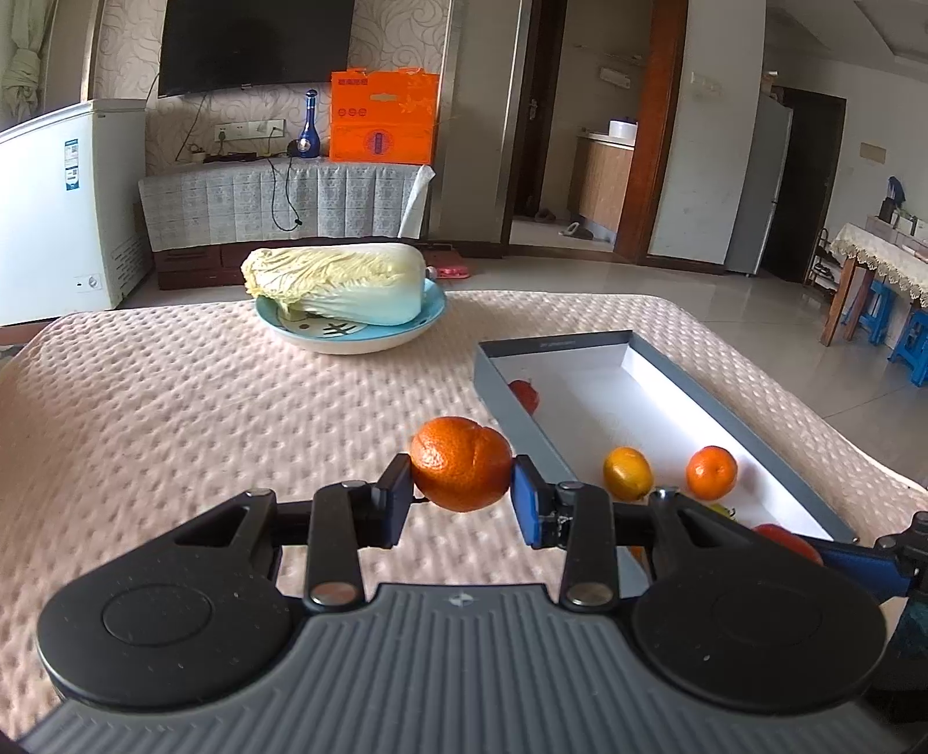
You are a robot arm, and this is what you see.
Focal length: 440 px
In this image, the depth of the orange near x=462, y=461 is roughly 14 cm.
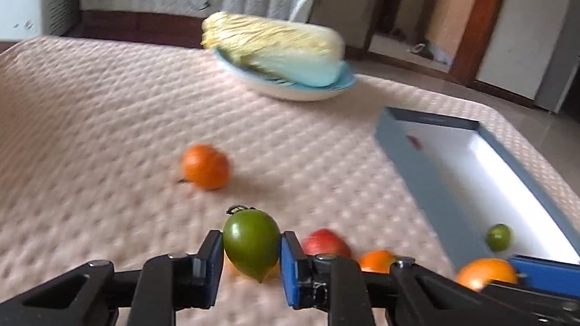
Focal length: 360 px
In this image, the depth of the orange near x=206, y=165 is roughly 28 cm.
